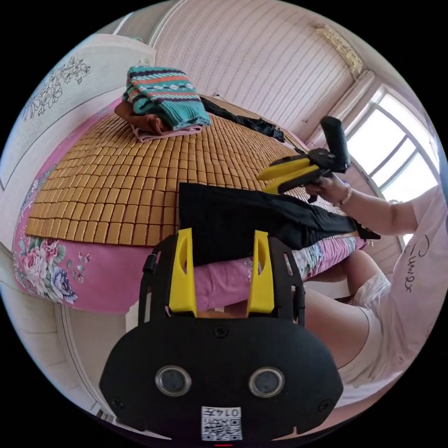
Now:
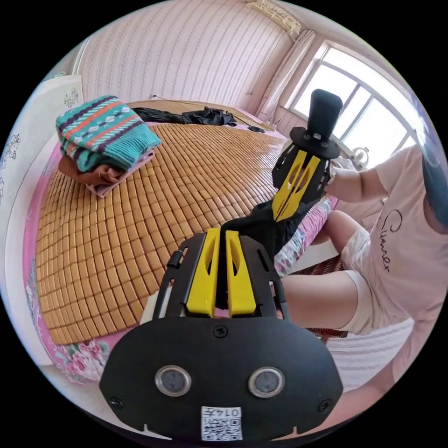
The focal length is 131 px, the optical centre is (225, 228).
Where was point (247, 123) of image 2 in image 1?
[294, 145]
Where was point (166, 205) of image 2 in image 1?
[194, 165]
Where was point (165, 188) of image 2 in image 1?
[199, 155]
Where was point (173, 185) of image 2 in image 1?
[207, 156]
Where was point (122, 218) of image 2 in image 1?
[150, 159]
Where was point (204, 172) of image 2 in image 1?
[240, 159]
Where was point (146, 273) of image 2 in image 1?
[143, 205]
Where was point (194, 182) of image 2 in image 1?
[227, 161]
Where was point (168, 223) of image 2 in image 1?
[188, 177]
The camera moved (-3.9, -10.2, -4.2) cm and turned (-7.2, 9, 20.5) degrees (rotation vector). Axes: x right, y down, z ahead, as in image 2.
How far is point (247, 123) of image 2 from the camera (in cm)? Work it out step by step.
In image 1: (294, 145)
Lens distortion: too large to triangulate
Depth ≈ 116.4 cm
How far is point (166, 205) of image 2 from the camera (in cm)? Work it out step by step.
In image 1: (194, 165)
Lens distortion: too large to triangulate
Depth ≈ 33.7 cm
